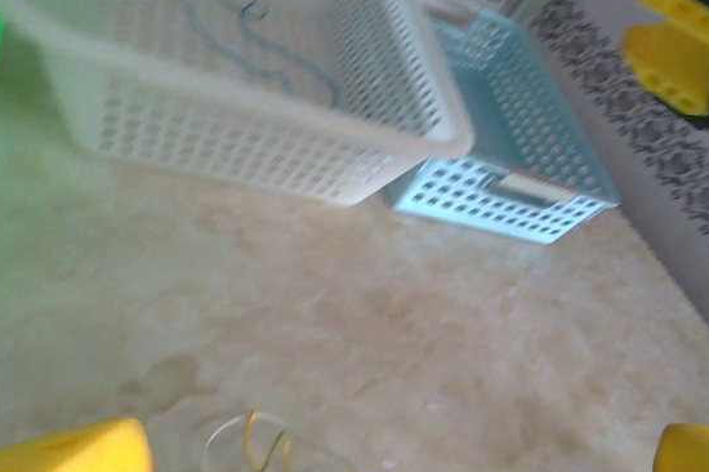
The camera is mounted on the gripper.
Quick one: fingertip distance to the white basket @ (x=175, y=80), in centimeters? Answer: About 20.6 centimeters from the white basket @ (x=175, y=80).
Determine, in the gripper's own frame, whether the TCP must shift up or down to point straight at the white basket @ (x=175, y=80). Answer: It's up in the gripper's frame.
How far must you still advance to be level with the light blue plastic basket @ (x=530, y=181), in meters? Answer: That'd be 0.314 meters.
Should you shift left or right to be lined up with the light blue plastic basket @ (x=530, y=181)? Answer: That's right.
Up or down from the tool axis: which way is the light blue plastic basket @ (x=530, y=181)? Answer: Move the gripper down.
